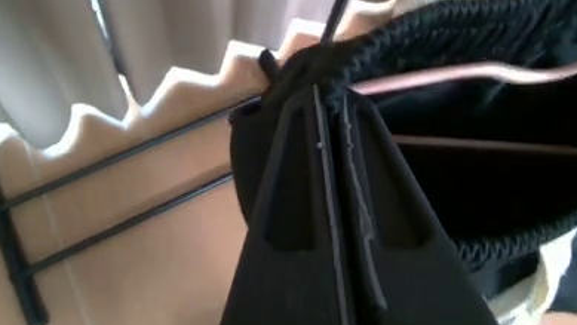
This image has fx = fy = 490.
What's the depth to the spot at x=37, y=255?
43.8 inches.
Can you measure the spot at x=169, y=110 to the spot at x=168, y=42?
7.7 inches.
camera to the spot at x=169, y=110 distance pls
50.0 inches.
